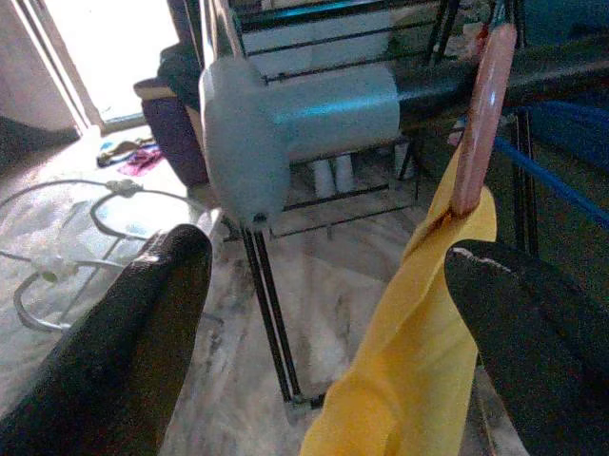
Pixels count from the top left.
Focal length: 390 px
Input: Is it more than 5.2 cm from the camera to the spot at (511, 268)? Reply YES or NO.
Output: YES
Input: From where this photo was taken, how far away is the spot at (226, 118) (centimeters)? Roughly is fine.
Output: 11 cm
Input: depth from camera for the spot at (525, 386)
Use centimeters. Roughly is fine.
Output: 7 cm
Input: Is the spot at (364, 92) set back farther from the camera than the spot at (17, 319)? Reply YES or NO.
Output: NO
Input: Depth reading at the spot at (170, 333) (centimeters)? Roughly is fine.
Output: 7 cm
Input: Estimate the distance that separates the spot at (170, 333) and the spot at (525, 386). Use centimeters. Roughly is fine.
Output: 7 cm
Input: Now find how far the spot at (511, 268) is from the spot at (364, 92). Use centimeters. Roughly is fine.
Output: 7 cm
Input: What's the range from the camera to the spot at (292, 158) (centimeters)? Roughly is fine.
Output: 12 cm
